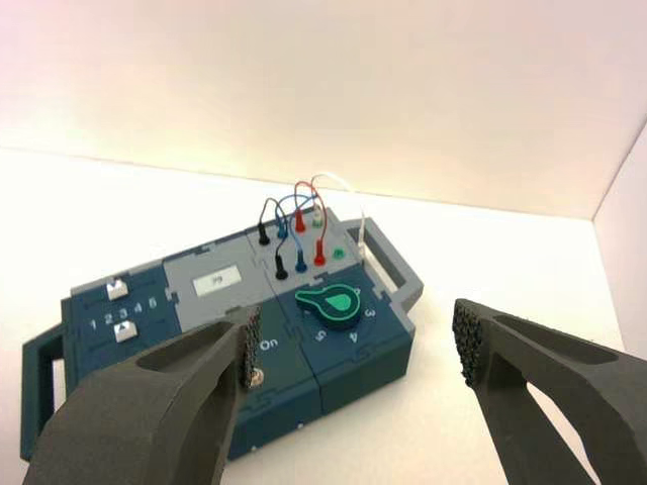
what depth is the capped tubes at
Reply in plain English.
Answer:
No capped tubes in view, so I can't say.
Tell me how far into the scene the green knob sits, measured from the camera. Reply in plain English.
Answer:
Estimated at 41.5 centimetres.
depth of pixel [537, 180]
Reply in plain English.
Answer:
Roughly 59.2 centimetres.
